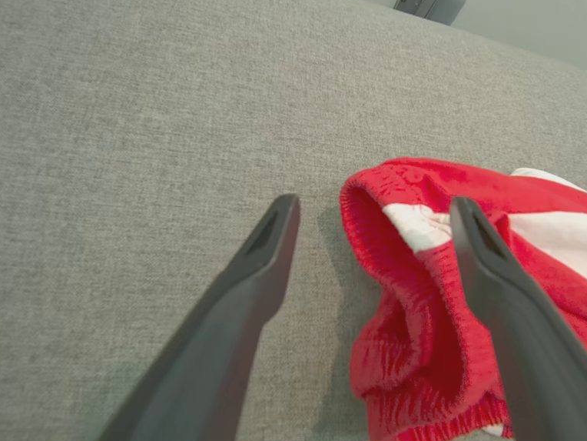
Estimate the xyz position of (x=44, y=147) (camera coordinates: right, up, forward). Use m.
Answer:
(-0.097, 0.029, 0.162)

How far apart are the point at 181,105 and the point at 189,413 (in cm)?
15.0

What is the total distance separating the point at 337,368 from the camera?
151 millimetres

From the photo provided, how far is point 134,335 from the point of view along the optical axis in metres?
0.144

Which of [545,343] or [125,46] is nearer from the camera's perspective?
[545,343]

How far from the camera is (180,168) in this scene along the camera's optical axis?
16.9 centimetres

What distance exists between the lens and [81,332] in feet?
0.464

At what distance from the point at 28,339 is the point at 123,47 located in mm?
132

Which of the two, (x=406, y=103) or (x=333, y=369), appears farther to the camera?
(x=406, y=103)

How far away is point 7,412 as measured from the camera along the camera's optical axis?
131 mm

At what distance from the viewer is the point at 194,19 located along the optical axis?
207mm

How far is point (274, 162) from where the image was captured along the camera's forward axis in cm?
17.9

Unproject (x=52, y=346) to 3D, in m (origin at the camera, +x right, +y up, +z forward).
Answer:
(-0.078, -0.041, 0.139)

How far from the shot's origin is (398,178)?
0.434 ft

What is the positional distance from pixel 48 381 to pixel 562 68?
40.1cm

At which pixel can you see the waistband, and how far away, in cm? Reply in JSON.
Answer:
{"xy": [366, 252], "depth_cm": 13.6}

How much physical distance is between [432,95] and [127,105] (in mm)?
169
